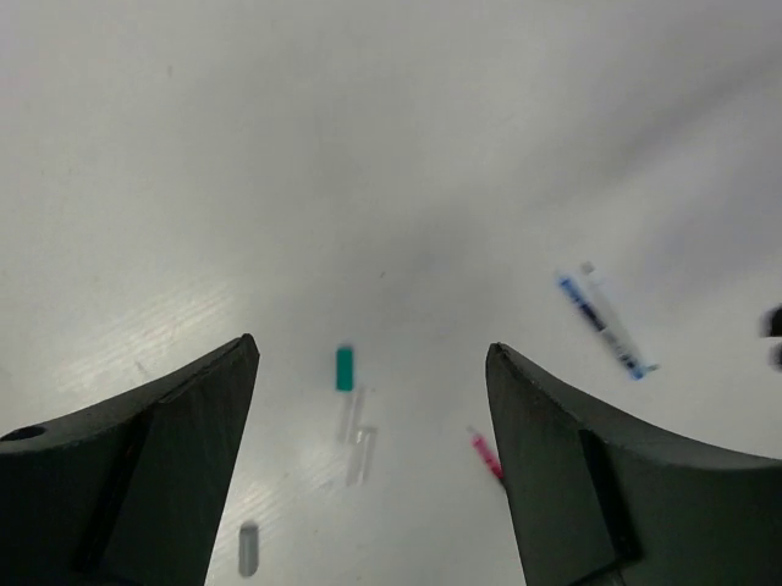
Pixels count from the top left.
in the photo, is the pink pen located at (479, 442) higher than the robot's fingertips no
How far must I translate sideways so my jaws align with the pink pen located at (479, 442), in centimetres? 7.7cm right
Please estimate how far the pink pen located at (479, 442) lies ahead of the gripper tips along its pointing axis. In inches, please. 2.8in
